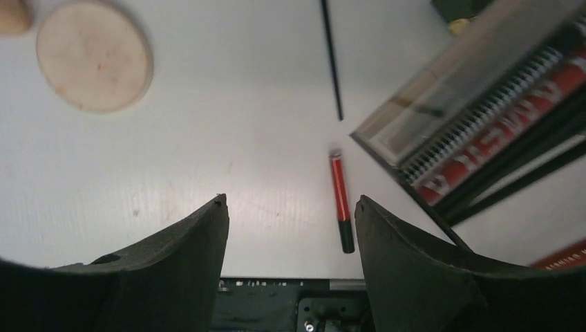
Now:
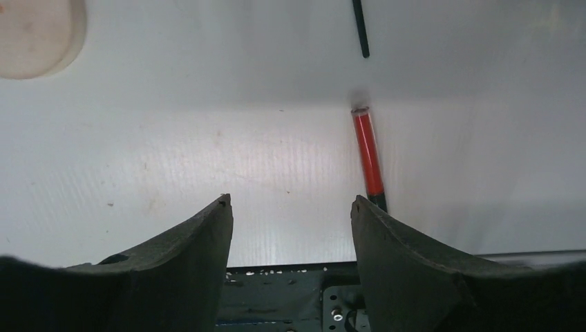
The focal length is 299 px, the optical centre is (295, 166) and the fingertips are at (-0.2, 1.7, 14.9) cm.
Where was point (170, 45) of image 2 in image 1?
[206, 99]
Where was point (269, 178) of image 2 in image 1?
[263, 201]
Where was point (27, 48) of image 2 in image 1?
[109, 92]
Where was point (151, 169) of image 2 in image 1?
[175, 186]
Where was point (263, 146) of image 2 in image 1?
[262, 176]
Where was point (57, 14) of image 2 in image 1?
[135, 74]
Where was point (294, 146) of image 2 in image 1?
[285, 179]
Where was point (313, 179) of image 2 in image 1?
[297, 205]
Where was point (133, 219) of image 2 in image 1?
[151, 227]
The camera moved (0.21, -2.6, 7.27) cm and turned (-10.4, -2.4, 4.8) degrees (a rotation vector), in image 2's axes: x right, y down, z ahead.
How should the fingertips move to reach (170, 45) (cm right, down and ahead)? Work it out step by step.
In image 1: (206, 99)
Lens distortion: small
With the camera's turn undone = (206, 99) rotated by (10.4, 2.4, -4.8) degrees = (207, 48)
Shift in x = 207 − 170 = 37 px
Pixels from centre = 207 − 295 = -88 px
Depth = (focal length × move right − pixels from centre × move ahead) ÷ shift = (299 × 0.21 − (-88) × 7.27) ÷ 37 = (62.79 − (-639.76)) ÷ 37 = 702.55 ÷ 37 = 19.0 cm
Right of the camera = (x − centre x) × depth ÷ focal length = (170 − 295) × 19.0 ÷ 299 = -7.9 cm
Down from the camera = (y − centre y) × depth ÷ focal length = (45 − 166) × 19.0 ÷ 299 = -7.7 cm
From the fingertips = (right, down, depth) − fingertips = (-7.9, -7.7, 19.0) − (-0.2, 1.7, 14.9) = (-7.7, -9.4, 4.1) cm
Would the fingertips close on that exact spot? no
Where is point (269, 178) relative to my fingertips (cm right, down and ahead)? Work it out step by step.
In image 1: (263, 201)
Lens distortion: small
With the camera's turn undone = (263, 201) rotated by (10.4, 2.4, -4.8) degrees = (277, 149)
Shift in y = 149 − 178 = -29 px
Pixels from centre = 149 − 166 = -17 px
Depth = (focal length × move down − pixels from centre × move ahead) ÷ shift = (299 × (-2.6) − (-17) × 7.27) ÷ (-29) = (-777.4 − (-123.59)) ÷ (-29) = -653.81 ÷ (-29) = 22.5 cm
Right of the camera = (x − centre x) × depth ÷ focal length = (269 − 295) × 22.5 ÷ 299 = -2.0 cm
Down from the camera = (y − centre y) × depth ÷ focal length = (178 − 166) × 22.5 ÷ 299 = 0.9 cm
From the fingertips = (right, down, depth) − fingertips = (-2.0, 0.9, 22.5) − (-0.2, 1.7, 14.9) = (-1.8, -0.8, 7.6) cm
Would the fingertips close on that exact spot? no
